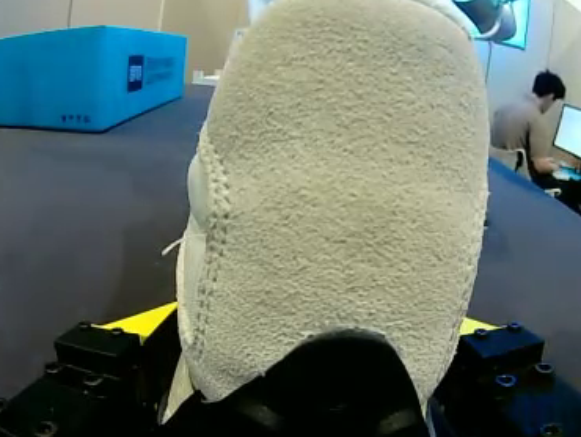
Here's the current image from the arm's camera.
Estimate the camera's range to point (575, 161).
(1) 315 cm (2) 555 cm (3) 179 cm

(3)

Estimate the camera's range to point (222, 175).
(1) 9 cm (2) 6 cm

(2)

Estimate the camera's range to point (242, 212).
(1) 18 cm (2) 4 cm (3) 10 cm (4) 6 cm

(4)

